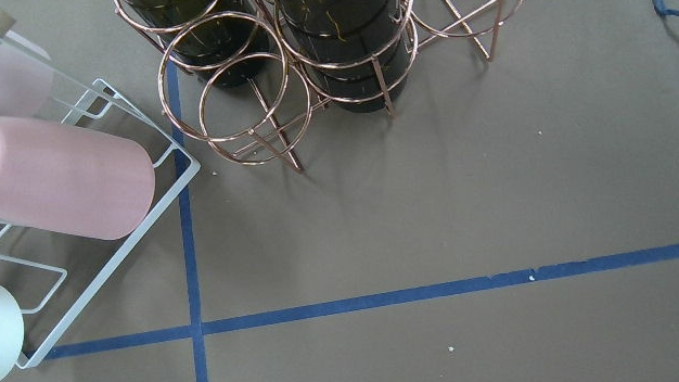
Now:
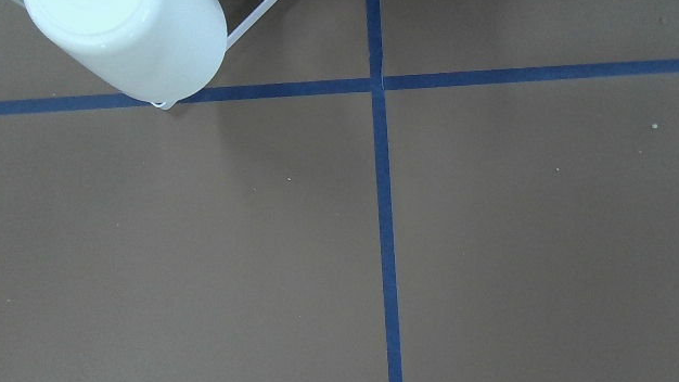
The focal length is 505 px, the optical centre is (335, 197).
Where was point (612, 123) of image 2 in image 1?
[407, 348]
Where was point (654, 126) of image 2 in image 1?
[450, 348]
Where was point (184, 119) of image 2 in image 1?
[49, 373]
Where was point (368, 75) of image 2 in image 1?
[189, 323]
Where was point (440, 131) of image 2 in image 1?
[252, 369]
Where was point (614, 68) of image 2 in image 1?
[402, 296]
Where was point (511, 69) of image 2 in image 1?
[309, 306]
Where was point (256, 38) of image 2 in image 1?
[102, 299]
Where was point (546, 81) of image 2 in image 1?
[341, 314]
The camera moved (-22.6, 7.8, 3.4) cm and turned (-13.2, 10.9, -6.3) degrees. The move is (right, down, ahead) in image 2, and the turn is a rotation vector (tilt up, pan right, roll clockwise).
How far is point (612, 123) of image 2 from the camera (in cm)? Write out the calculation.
In image 1: (407, 348)
Lens distortion: small
With the camera's turn undone = (407, 348) rotated by (13.2, -10.9, 6.3) degrees = (299, 228)
Parallax in x = 299 - 612 = -313 px
Pixels from centre = 299 - 335 = -36 px
Depth = (focal length × move right - pixels from centre × move ahead) / parallax = (505 × (-22.6) - (-36) × 3.4) / (-313) = (-11413 - (-122.4)) / (-313) = -11290.6 / (-313) = 36.1 cm
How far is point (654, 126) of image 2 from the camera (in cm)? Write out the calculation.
In image 1: (450, 348)
Lens distortion: small
With the camera's turn undone = (450, 348) rotated by (13.2, -10.9, 6.3) degrees = (339, 231)
Parallax in x = 339 - 654 = -315 px
Pixels from centre = 339 - 335 = 4 px
Depth = (focal length × move right - pixels from centre × move ahead) / parallax = (505 × (-22.6) - 4 × 3.4) / (-315) = (-11413 - 13.6) / (-315) = -11426.6 / (-315) = 36.3 cm
